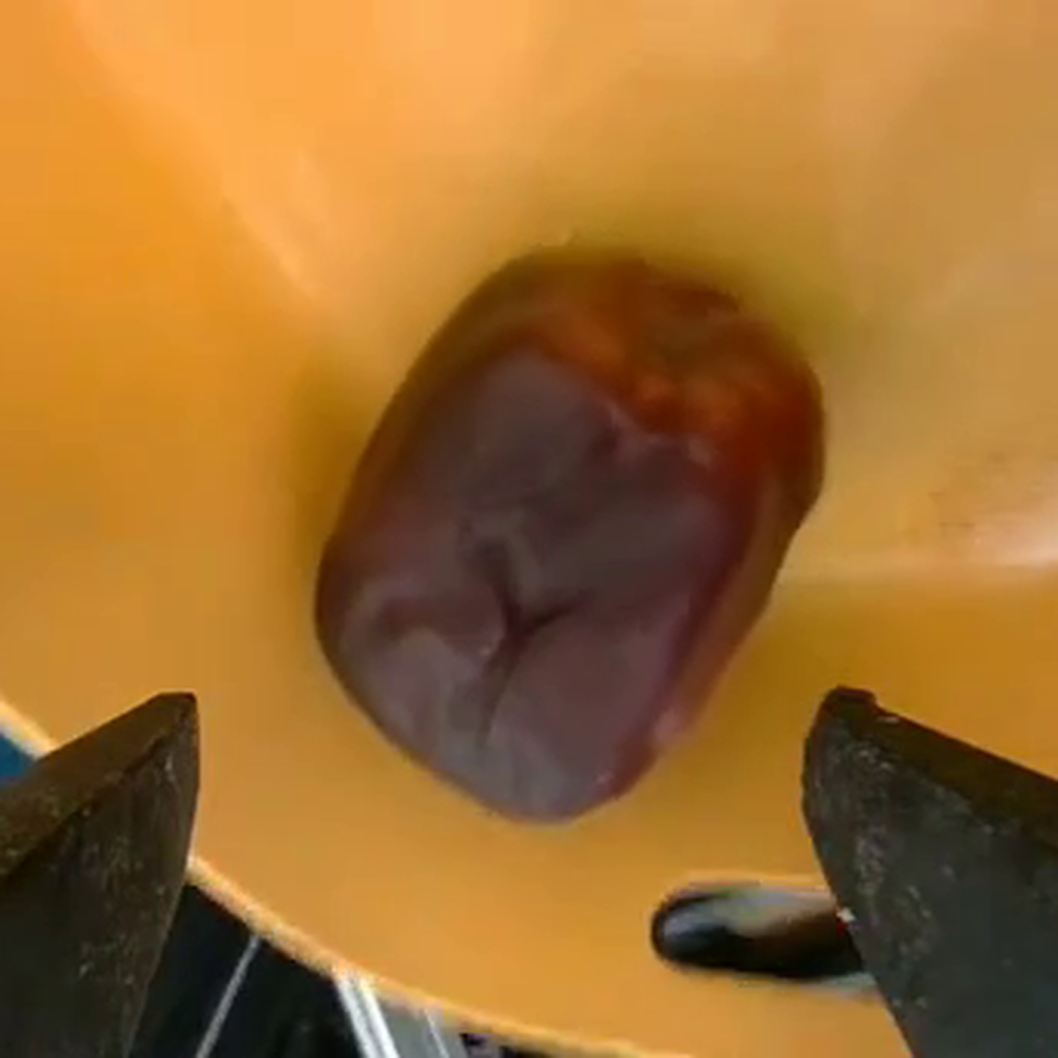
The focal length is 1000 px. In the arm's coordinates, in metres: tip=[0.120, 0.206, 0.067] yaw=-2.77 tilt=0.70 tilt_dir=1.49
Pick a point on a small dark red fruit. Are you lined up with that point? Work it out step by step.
Small dark red fruit: at (570, 576)
Where the gripper would land if lowered straight down: (568, 516)
Error right in the image ≈ 0.003 m
Error up in the image ≈ -0.008 m
Image right, in the arm's axes = (cos(yaw), sin(yaw)) = (cos(-2.77), sin(-2.77)) = (-0.932, -0.363)
Image up, in the arm's axes = (-sin(yaw), cos(yaw)) = (0.363, -0.932)
Move = error right * image right + error up * image up = 0.003 * (-0.932, -0.363) + (-0.008) * (0.363, -0.932) = (-0.006, 0.006) m
Target = tip + move = (0.120, 0.206) + (-0.006, 0.006) = (0.114, 0.212) m
Distance to move = sqrt((-0.006)^2 + 0.006^2) = 0.008 m
Lined up (within 0.02 m)? 0.008 < 0.02, so yes
